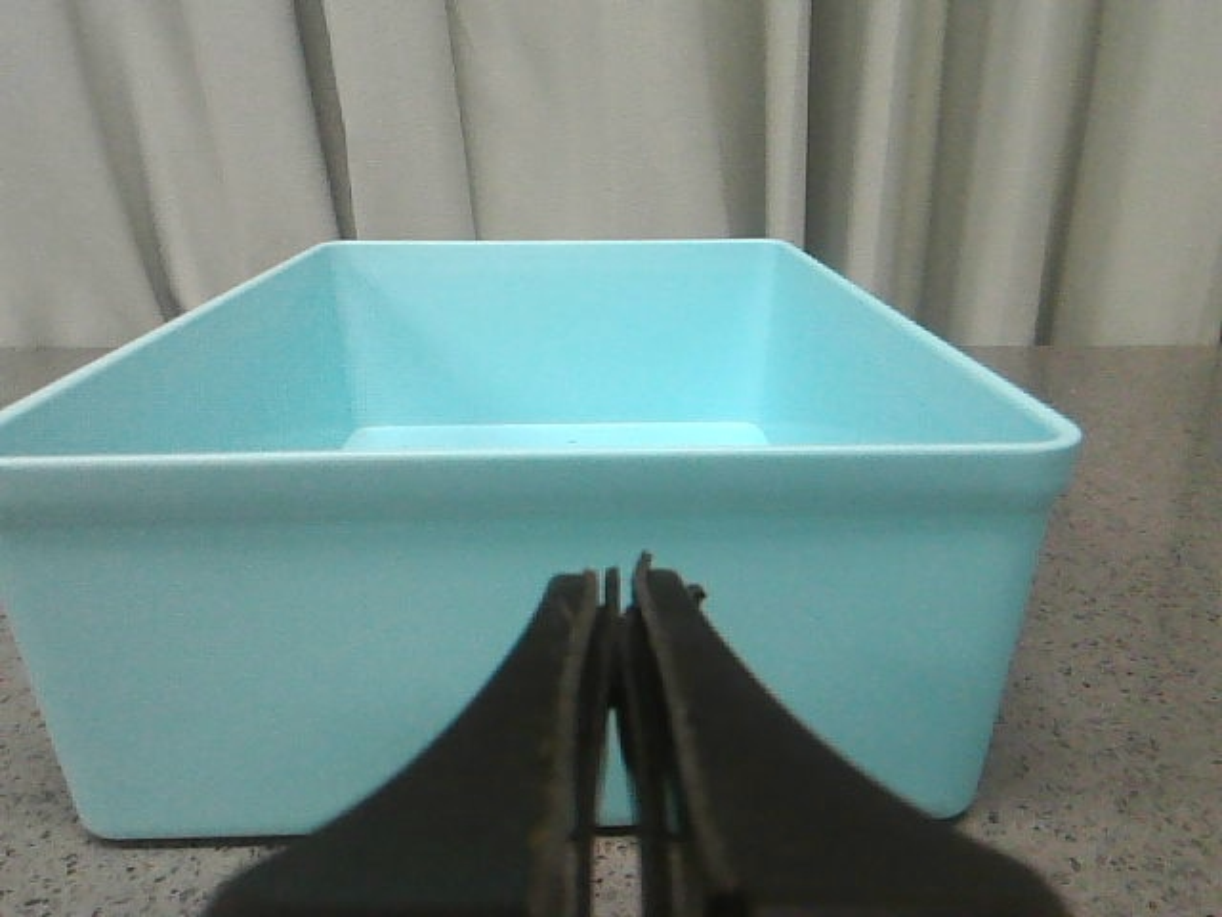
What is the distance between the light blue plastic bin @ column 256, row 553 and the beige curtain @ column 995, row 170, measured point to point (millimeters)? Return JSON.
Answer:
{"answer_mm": 615}
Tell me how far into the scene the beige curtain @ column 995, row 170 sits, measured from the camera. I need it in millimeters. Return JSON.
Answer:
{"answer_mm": 664}
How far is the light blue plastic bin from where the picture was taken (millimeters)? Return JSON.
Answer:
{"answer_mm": 195}
